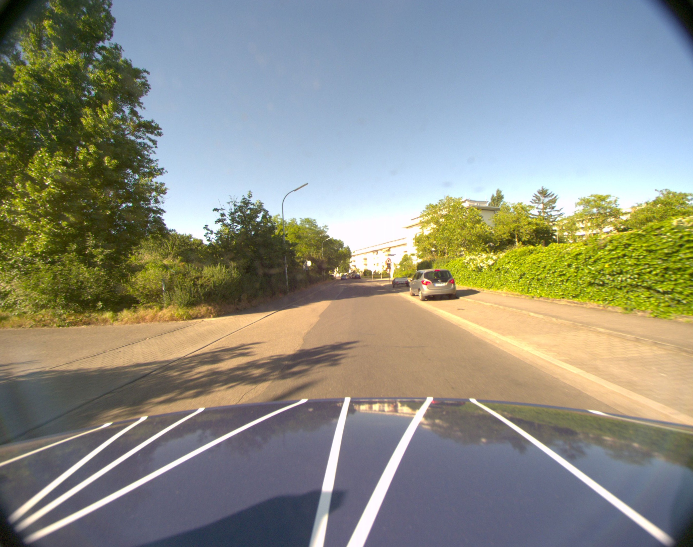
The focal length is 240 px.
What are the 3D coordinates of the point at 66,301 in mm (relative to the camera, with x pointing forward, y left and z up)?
(9175, 10600, -940)

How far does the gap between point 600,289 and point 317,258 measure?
36.9m

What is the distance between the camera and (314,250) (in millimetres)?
47638

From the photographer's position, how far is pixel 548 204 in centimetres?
6039

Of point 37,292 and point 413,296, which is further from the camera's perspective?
point 413,296

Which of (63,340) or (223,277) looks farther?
(223,277)

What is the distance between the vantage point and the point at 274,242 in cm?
1771

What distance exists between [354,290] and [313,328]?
13.4 metres

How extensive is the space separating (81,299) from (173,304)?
2.90m

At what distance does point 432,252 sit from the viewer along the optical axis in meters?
49.2

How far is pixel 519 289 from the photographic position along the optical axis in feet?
34.8

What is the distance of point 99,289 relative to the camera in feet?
32.8

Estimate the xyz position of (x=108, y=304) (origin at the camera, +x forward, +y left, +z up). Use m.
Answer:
(10.00, 9.81, -1.18)

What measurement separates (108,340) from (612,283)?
567 inches

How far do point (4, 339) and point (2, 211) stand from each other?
5.40m

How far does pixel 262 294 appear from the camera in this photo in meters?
15.1

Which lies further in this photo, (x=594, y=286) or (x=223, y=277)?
(x=223, y=277)

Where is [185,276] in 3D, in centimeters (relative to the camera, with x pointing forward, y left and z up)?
(1082, 723, -2)

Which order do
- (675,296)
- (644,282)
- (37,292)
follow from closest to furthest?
(675,296) → (644,282) → (37,292)

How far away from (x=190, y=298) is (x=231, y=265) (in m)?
3.05

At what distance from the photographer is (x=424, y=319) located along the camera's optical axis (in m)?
8.05

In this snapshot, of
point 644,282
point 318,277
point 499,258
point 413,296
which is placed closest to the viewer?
point 644,282

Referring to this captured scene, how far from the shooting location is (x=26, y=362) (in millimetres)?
5499
